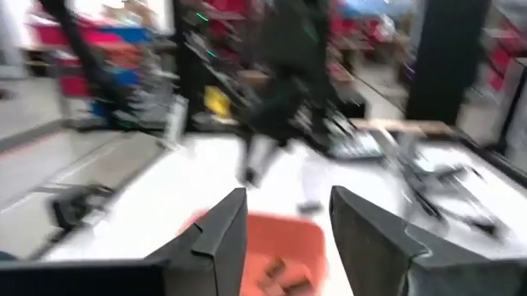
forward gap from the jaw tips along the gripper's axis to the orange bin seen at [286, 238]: 17.6 centimetres.
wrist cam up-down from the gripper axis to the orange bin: 14.7 centimetres down.
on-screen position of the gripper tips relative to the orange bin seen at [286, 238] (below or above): Above.
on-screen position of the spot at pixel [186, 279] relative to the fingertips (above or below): Below.
